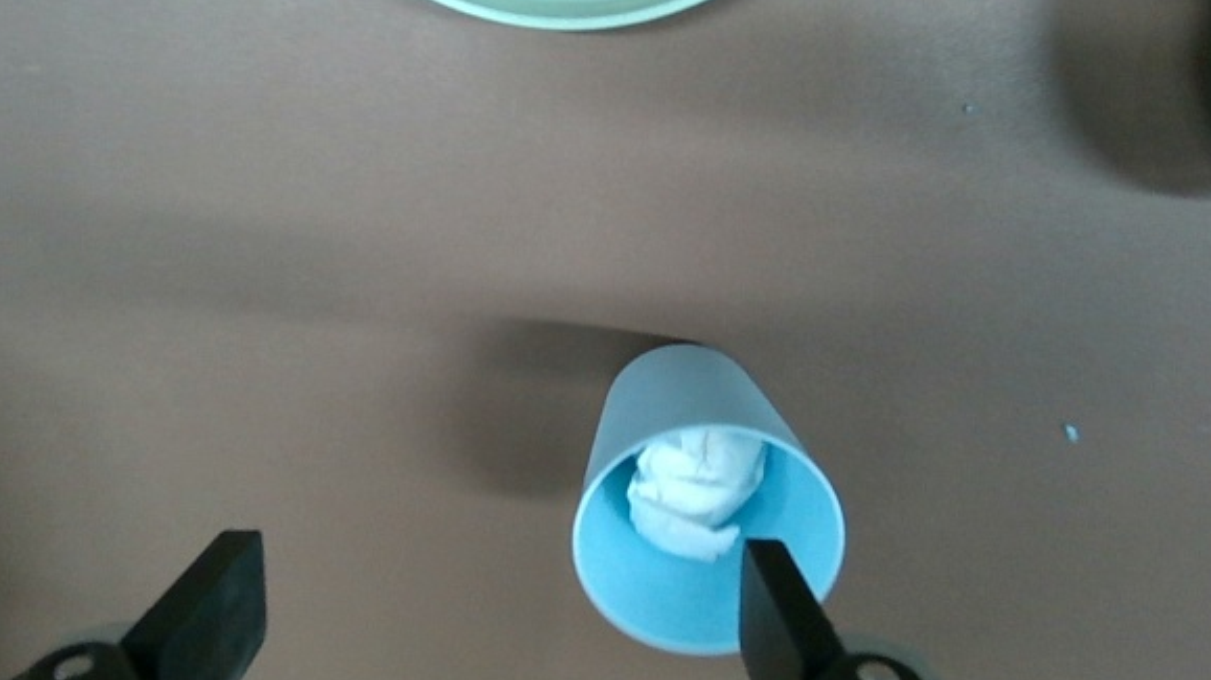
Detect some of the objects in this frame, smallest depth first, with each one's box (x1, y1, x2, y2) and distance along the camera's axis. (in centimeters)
light blue cup: [573, 345, 845, 655]; 26.1 cm
crumpled white paper: [627, 429, 766, 563]; 26.9 cm

